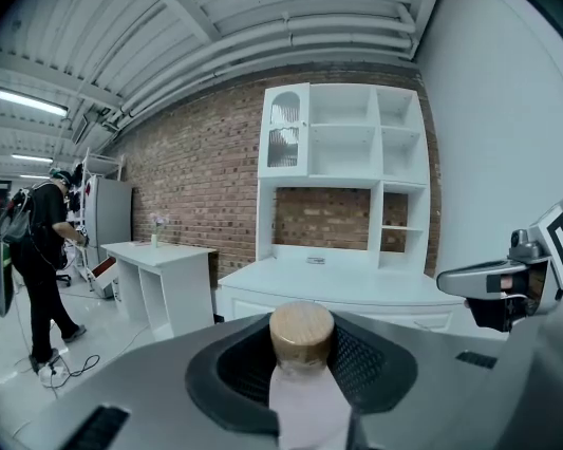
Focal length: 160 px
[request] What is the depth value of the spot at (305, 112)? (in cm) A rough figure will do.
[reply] 85 cm
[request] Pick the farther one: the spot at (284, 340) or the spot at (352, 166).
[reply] the spot at (352, 166)
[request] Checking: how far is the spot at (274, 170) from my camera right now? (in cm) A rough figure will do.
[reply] 92 cm
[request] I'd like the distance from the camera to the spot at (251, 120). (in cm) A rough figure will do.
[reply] 131 cm
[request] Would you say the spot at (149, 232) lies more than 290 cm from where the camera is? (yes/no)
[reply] no
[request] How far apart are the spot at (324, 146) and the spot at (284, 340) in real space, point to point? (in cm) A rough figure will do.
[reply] 122 cm
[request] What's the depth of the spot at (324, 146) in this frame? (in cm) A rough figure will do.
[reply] 107 cm
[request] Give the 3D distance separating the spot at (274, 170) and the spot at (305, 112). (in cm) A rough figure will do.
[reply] 41 cm
